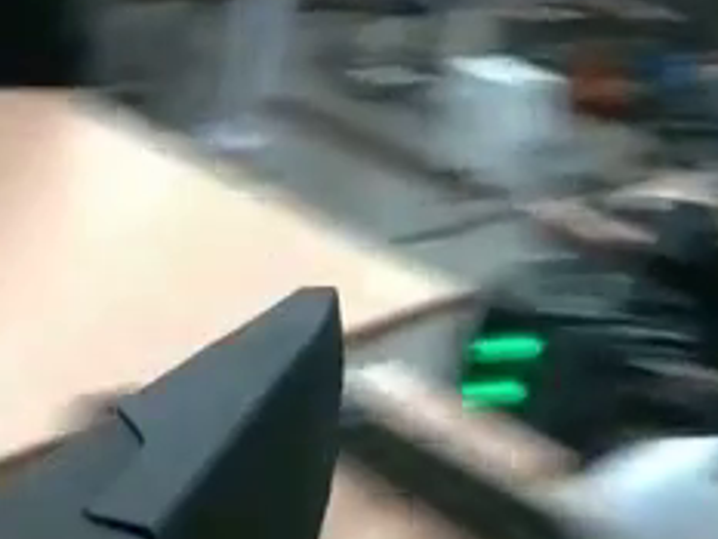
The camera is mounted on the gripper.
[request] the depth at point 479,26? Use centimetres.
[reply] Roughly 475.5 centimetres.
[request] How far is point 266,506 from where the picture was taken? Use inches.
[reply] About 3.2 inches from the camera.
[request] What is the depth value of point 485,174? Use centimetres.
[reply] The camera is 490.3 centimetres from point 485,174.
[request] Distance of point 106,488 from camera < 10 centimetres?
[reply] Yes.
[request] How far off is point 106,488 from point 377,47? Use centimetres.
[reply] Straight line: 490.2 centimetres.
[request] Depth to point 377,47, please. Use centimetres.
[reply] 484.2 centimetres or so.
